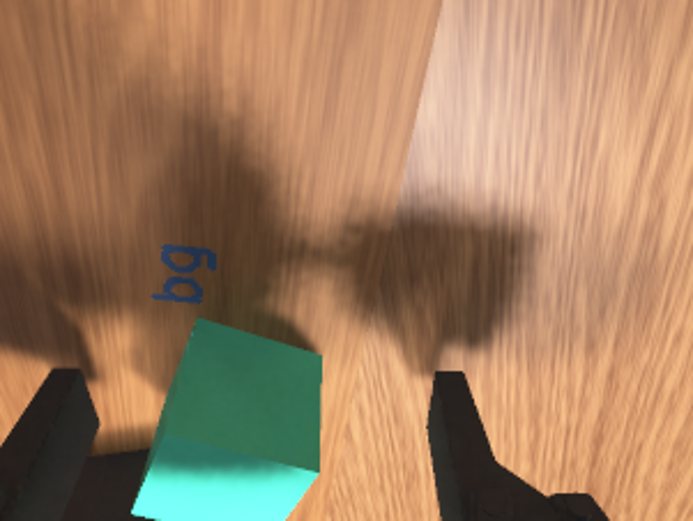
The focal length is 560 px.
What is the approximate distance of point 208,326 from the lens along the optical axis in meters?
0.131

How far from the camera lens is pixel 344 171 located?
0.109m

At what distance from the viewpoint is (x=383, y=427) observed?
0.162 m

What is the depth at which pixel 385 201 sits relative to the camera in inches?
4.46

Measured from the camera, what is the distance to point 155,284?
12.6 centimetres

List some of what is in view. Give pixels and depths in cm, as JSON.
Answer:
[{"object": "block", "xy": [235, 434], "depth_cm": 11.3}]
